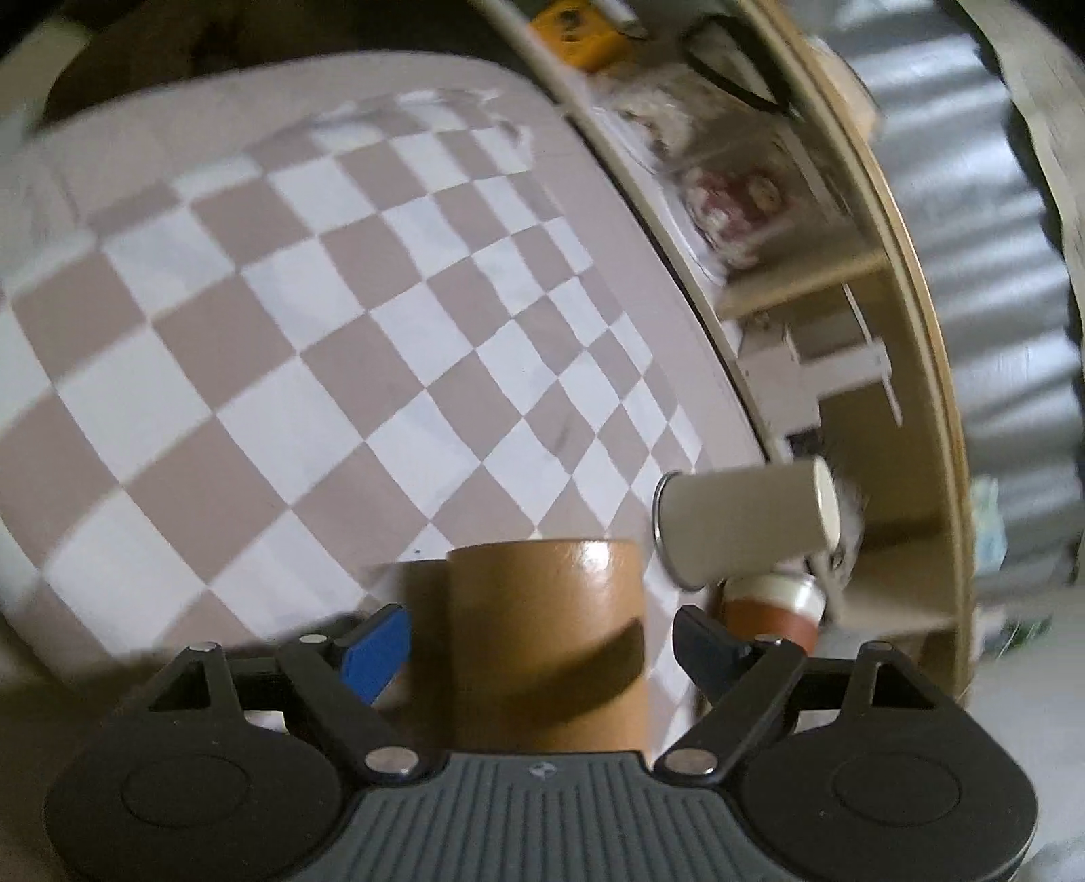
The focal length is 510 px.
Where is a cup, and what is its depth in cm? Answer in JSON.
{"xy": [543, 645], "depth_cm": 13.7}
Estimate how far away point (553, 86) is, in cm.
49.1
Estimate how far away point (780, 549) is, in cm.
28.3
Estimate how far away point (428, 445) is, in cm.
20.2
